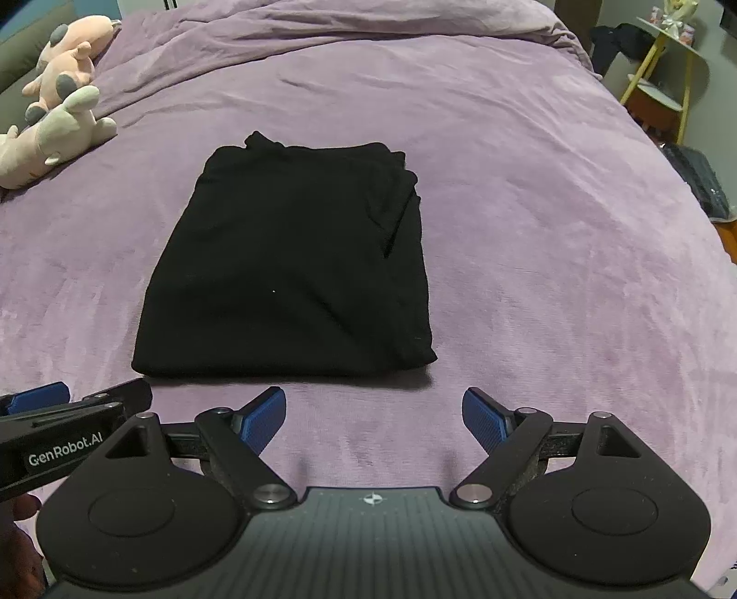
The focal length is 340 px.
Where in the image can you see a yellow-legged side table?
(686, 91)

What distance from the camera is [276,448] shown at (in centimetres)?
19.5

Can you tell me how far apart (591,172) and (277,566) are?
0.462m

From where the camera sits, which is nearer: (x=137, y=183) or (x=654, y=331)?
(x=654, y=331)

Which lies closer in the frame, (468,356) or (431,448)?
(431,448)

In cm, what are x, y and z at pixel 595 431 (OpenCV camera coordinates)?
(5.9, 3.2, 7.2)

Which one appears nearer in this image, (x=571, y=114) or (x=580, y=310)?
(x=580, y=310)

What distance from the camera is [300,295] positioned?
21.9 centimetres

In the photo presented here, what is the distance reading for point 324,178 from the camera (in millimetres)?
304

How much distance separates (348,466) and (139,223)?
14.09 inches

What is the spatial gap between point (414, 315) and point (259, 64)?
2.364 ft

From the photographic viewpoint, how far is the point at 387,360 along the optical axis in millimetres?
206

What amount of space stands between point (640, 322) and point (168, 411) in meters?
0.385

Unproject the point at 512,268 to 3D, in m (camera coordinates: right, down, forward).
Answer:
(0.113, -0.034, 0.261)

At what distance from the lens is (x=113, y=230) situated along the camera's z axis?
1.083 feet

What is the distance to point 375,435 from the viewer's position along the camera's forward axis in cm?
19.8

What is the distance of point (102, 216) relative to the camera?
34.9 centimetres

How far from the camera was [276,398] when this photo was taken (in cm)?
12.1
